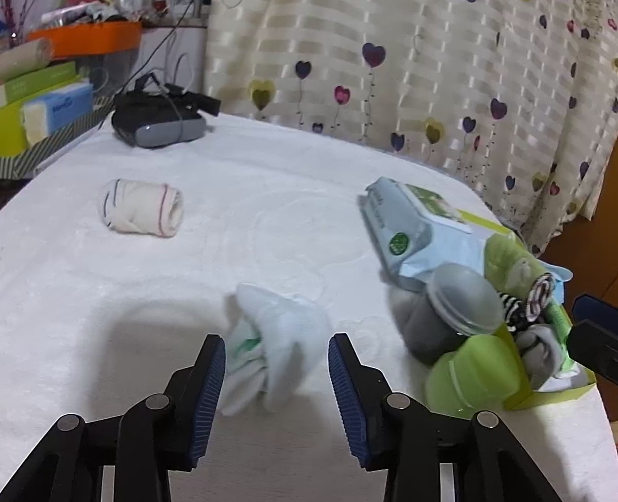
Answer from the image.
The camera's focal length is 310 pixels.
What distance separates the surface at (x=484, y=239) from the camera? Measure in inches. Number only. 16.8
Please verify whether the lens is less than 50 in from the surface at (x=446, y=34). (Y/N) Y.
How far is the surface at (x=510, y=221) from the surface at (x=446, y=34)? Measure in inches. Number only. 26.8
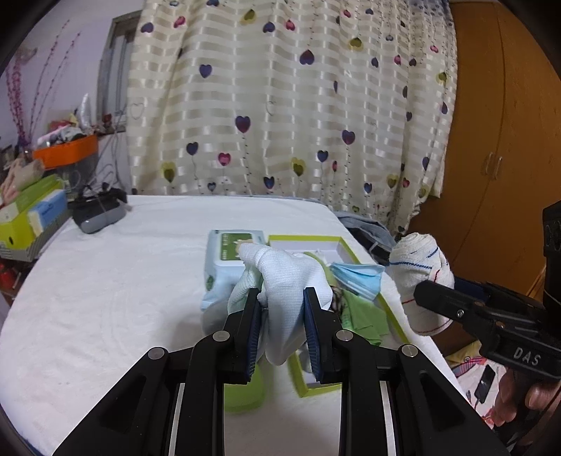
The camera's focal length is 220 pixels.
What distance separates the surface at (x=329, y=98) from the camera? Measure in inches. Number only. 24.8
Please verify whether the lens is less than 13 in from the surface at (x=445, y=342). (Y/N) N.
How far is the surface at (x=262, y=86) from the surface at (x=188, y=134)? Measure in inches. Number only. 11.2
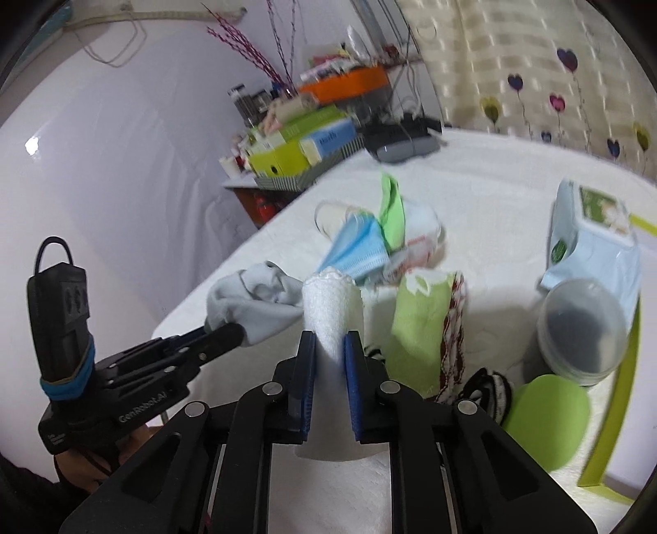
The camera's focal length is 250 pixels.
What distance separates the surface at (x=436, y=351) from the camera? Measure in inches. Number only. 5.6
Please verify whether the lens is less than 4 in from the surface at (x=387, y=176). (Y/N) N.
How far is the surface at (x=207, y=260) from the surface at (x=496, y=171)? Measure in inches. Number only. 46.7
